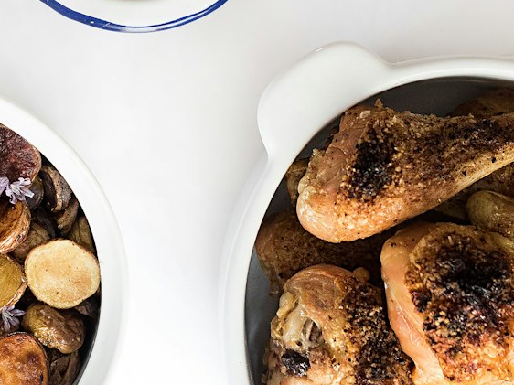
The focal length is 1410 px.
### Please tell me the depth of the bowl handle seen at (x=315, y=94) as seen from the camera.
57 centimeters

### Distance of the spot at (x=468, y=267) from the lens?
56 centimeters

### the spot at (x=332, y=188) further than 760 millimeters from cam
no

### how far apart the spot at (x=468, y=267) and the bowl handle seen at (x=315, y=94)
9 centimeters

